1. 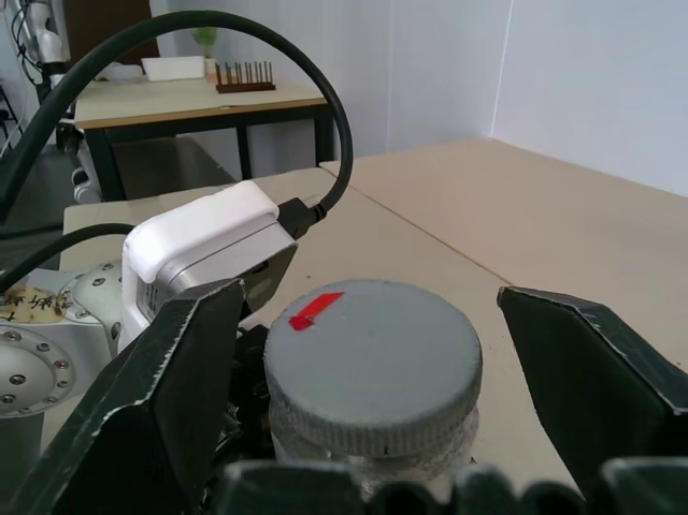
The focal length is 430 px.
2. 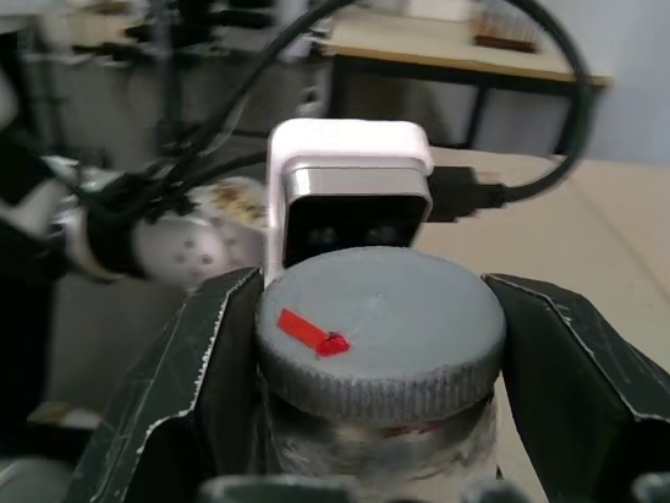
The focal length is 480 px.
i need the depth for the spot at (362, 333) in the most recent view 0.082 m
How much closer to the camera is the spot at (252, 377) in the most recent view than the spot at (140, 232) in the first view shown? 0.032 m
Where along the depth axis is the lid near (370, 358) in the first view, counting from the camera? 0.086 m
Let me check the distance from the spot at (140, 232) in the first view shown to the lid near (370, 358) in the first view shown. 0.074 m
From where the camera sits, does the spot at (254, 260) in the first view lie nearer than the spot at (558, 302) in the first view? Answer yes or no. no
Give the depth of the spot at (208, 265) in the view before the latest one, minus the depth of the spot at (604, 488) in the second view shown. 0.055 m
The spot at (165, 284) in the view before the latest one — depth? 0.119 m
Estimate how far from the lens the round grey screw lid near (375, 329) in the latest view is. 0.083 m
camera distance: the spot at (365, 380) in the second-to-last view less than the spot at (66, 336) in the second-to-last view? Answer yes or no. yes
